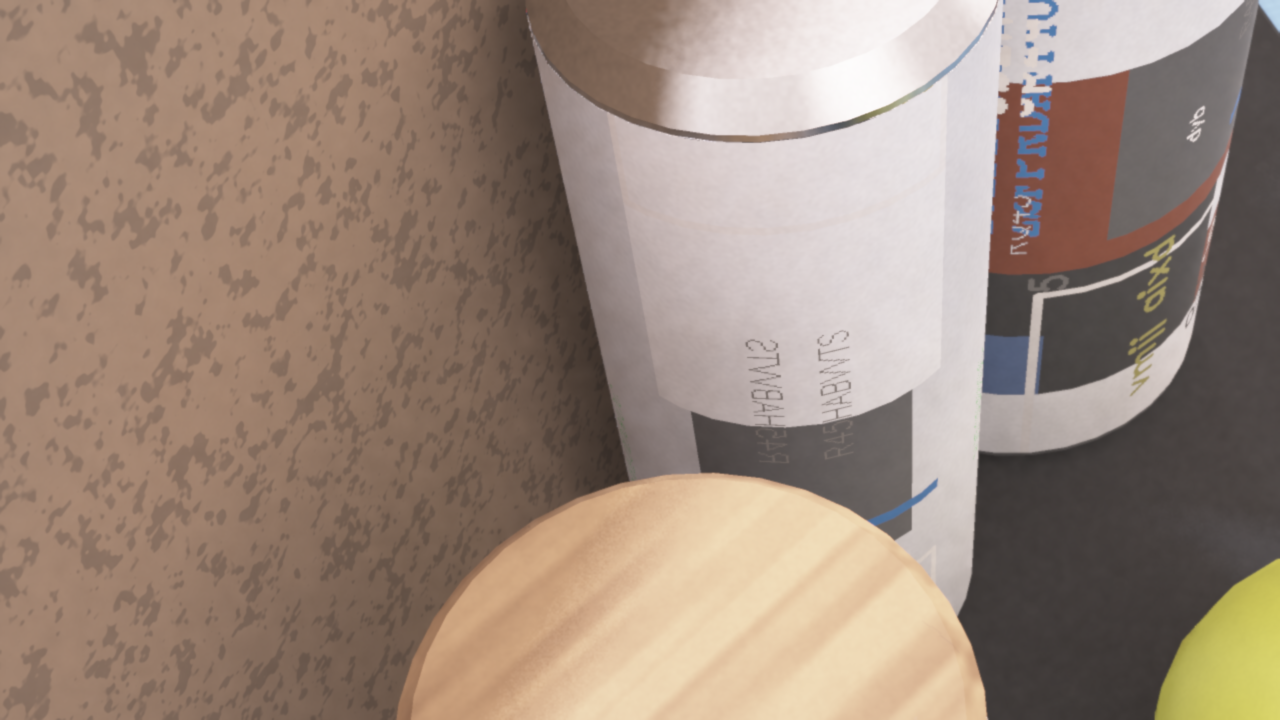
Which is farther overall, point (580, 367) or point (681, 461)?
point (580, 367)

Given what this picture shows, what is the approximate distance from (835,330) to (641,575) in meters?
0.044

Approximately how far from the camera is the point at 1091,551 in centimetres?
29.5

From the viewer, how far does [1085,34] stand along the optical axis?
9.00 inches

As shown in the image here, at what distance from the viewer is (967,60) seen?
187 mm

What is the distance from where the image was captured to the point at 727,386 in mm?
217

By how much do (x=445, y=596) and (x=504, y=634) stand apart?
0.072 meters

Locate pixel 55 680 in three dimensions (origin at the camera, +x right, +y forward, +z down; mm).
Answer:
(-57, 173, 31)

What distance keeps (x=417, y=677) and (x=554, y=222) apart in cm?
8.5

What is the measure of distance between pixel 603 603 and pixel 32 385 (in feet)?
0.191

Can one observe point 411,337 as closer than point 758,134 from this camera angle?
No

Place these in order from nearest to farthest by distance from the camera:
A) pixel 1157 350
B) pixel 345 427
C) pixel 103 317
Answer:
1. pixel 103 317
2. pixel 345 427
3. pixel 1157 350

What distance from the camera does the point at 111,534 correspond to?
174 mm

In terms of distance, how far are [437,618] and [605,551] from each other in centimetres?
1.8

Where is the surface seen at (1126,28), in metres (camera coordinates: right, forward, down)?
(0.062, 0.229, -0.043)

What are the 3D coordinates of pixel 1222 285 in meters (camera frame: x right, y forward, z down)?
(0.106, 0.326, -0.014)

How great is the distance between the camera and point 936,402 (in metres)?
0.230

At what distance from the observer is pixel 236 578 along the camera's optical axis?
0.197 meters

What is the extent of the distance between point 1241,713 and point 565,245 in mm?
108

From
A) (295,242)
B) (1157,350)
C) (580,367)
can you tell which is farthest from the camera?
(1157,350)

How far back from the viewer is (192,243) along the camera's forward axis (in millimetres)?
172

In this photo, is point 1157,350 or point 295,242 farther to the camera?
point 1157,350

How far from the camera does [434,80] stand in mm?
203
